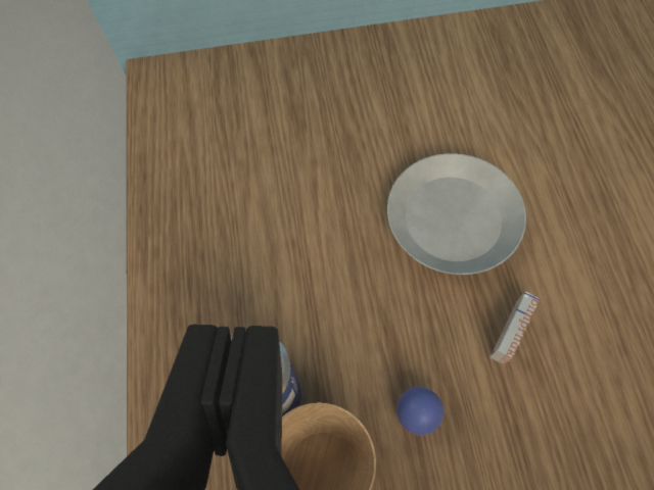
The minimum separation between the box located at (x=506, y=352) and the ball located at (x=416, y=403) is 71 mm.
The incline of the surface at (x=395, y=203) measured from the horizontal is 39°.
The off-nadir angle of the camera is 25°.
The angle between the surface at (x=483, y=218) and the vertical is 90°.
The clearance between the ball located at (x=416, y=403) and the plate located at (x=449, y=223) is 119 mm.
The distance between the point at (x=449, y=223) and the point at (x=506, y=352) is 157 mm.
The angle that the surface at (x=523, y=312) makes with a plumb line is 89°.
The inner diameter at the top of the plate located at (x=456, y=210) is 144 mm.
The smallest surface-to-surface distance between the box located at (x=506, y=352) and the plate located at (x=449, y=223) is 38 mm.
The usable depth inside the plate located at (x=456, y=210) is 16 mm.
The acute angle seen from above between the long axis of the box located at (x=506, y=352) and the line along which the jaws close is 61°.
